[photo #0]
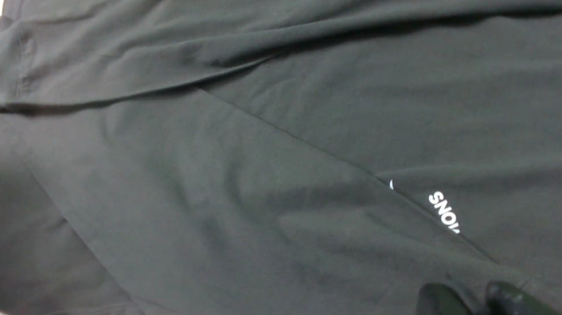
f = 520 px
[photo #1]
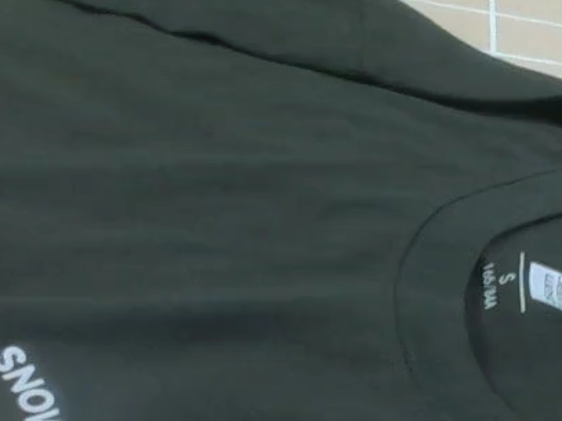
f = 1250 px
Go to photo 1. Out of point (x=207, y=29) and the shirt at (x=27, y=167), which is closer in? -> the shirt at (x=27, y=167)
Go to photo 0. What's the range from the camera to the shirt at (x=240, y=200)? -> about 40.4 centimeters
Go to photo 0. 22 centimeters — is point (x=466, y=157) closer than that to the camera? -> no
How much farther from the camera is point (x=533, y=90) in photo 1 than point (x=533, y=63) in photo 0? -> 10.9 centimeters
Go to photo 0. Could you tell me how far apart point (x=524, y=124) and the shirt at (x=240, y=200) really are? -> about 21.1 centimeters
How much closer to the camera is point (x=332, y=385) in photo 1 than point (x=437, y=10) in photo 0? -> 7.4 centimeters
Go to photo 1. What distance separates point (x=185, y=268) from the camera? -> about 38.9 centimeters
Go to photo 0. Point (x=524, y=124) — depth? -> about 36.8 centimeters
